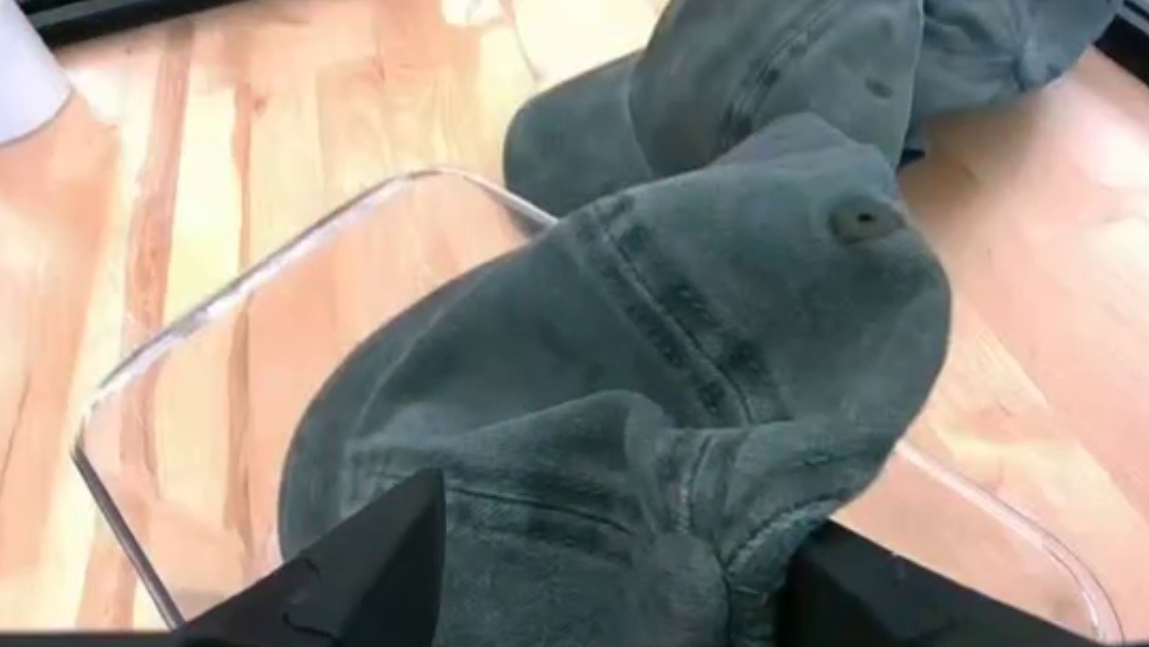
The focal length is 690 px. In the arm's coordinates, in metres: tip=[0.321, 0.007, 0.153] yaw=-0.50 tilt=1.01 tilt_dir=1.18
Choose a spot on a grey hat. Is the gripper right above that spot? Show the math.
Grey hat: at (656, 383)
Where the gripper would land: (566, 495)
Gap right in the image: about 0.016 m
Gap up in the image: about 0.020 m
Image right, in the arm's axes = (cos(yaw), sin(yaw)) = (cos(-0.50), sin(-0.50)) = (0.878, -0.479)
Image up, in the arm's axes = (-sin(yaw), cos(yaw)) = (0.479, 0.878)
Move = gap right * image right + gap up * image up = 0.016 * (0.878, -0.479) + 0.020 * (0.479, 0.878) = (0.024, 0.010) m
New position = tip + move = (0.321, 0.007) + (0.024, 0.010) = (0.345, 0.017) m
Length of the move = sqrt(0.024^2 + 0.010^2) = 0.026 m
Lined up (within 0.02 m)? 0.026 >= 0.02, so no
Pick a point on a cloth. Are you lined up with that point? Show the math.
Cloth: at (874, 60)
Where the gripper would land: (566, 495)
Gap right in the image: about 0.115 m
Gap up in the image: about 0.184 m
Image right, in the arm's axes = (cos(yaw), sin(yaw)) = (cos(-0.50), sin(-0.50)) = (0.878, -0.479)
Image up, in the arm's axes = (-sin(yaw), cos(yaw)) = (0.479, 0.878)
Move = gap right * image right + gap up * image up = 0.115 * (0.878, -0.479) + 0.184 * (0.479, 0.878) = (0.189, 0.106) m
New position = tip + move = (0.321, 0.007) + (0.189, 0.106) = (0.510, 0.113) m
Length of the move = sqrt(0.189^2 + 0.106^2) = 0.217 m
Lined up (within 0.02 m)? 0.217 >= 0.02, so no
